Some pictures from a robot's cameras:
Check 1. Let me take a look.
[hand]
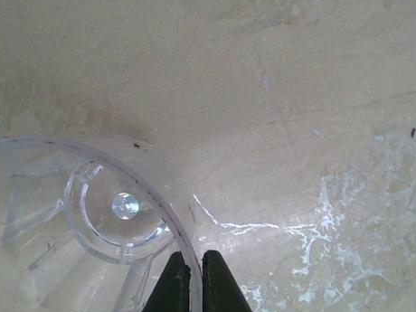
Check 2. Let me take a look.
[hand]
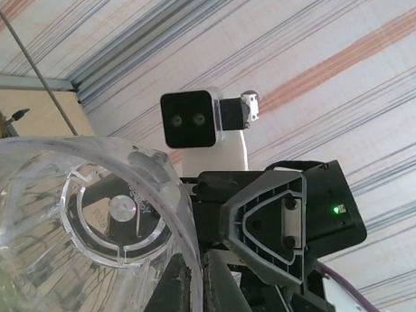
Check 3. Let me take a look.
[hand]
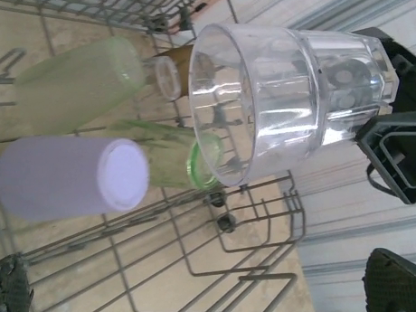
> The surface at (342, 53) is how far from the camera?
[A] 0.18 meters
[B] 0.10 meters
[A]
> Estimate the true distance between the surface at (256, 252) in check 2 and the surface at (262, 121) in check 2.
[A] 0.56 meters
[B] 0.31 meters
[A]
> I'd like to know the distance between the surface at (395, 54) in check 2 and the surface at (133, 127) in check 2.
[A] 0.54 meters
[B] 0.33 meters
[A]
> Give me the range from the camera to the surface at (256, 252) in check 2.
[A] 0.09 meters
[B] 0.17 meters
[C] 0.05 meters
[B]
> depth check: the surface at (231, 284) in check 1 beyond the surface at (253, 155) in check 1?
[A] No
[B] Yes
[A]
